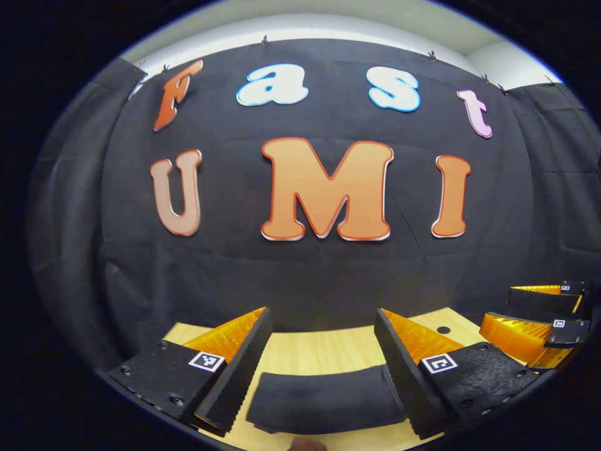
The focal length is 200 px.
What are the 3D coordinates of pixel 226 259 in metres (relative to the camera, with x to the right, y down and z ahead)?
(-0.221, 0.112, 0.558)

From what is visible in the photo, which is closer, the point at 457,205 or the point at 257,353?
the point at 257,353

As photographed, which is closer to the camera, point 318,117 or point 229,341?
point 229,341

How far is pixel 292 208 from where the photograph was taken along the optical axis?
1.666ft

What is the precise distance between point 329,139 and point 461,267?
0.643 meters

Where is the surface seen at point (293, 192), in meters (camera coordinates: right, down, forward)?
(-0.017, -0.094, 0.498)

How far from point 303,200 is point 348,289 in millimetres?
313

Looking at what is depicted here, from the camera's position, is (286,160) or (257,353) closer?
(257,353)

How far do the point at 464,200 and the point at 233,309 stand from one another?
85.1 cm

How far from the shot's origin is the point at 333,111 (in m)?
0.451

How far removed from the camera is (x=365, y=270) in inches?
20.80

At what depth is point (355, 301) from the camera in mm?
555

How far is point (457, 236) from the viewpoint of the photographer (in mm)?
494

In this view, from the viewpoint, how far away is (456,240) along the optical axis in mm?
496

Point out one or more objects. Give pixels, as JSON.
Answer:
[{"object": "folded jeans", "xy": [325, 401]}]

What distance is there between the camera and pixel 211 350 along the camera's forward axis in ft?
0.230

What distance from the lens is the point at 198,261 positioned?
56.8 centimetres

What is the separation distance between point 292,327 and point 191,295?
37.2 centimetres
